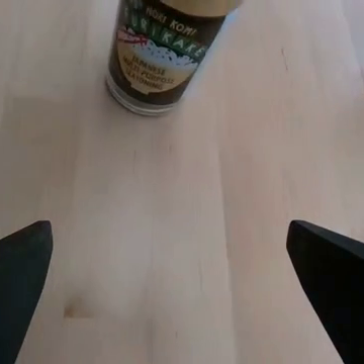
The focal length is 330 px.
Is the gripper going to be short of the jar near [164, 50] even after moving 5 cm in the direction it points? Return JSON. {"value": true}
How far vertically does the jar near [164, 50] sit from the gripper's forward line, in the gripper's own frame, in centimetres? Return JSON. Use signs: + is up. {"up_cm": 6.1}
